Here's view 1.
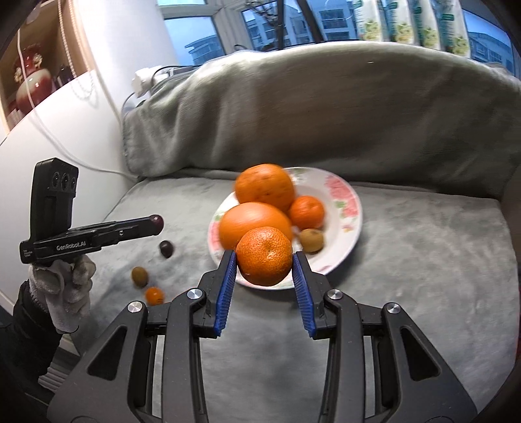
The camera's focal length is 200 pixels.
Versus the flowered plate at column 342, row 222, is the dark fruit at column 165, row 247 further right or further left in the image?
left

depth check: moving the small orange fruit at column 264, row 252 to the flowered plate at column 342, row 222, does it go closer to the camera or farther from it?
farther

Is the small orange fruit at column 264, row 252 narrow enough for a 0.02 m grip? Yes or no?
no

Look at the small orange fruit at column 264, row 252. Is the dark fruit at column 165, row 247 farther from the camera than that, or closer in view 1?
farther

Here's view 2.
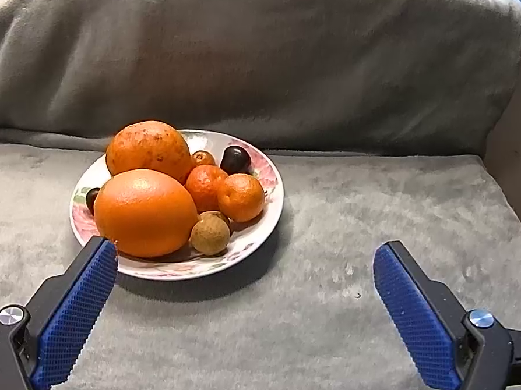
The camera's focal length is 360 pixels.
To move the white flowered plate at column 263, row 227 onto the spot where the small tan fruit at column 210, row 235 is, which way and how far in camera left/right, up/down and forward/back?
0.038 m left, 0.001 m down, 0.021 m back

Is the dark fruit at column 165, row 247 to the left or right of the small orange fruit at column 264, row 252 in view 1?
left

